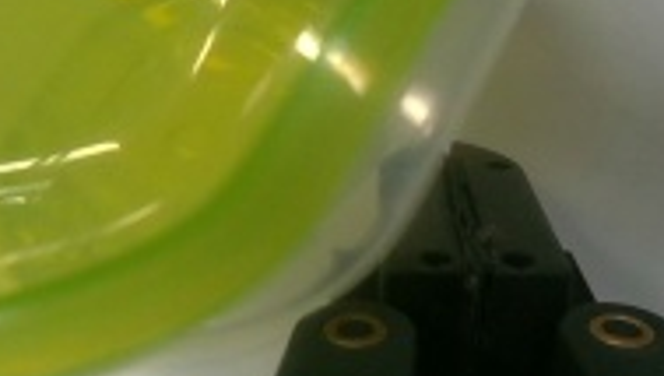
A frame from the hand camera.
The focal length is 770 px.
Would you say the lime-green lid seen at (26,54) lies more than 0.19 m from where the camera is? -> No.
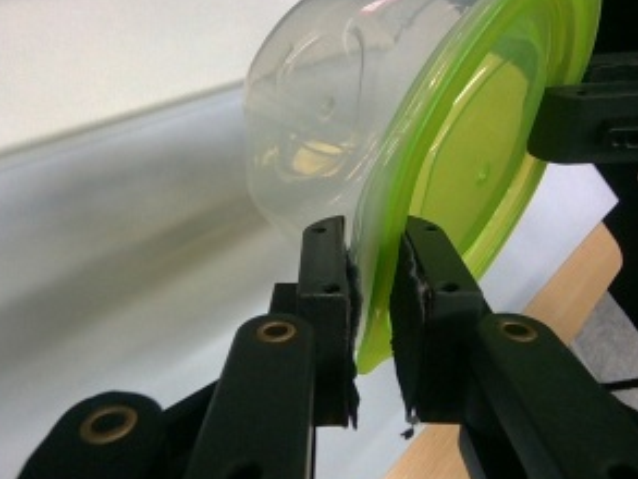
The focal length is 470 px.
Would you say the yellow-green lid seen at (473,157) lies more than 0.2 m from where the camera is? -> No.
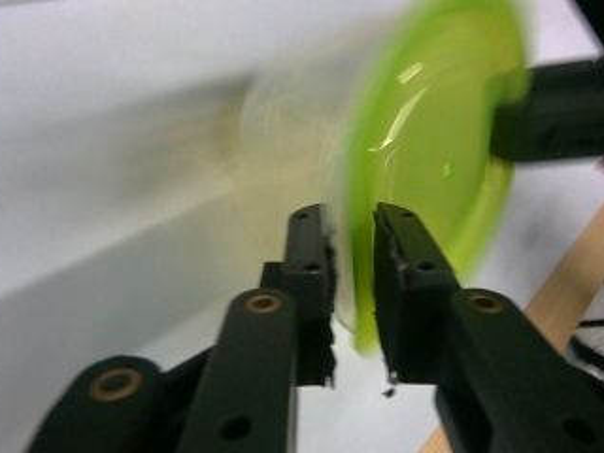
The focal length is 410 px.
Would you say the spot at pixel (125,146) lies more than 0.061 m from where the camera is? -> Yes.
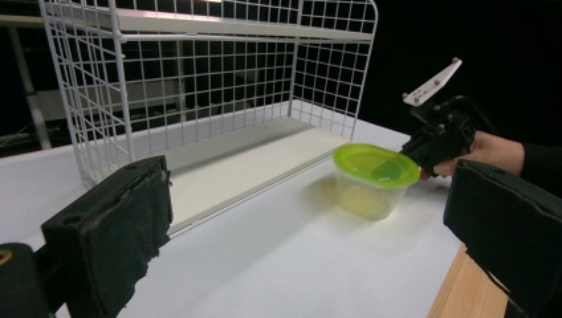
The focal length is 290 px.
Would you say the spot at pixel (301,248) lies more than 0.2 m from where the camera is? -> Yes.
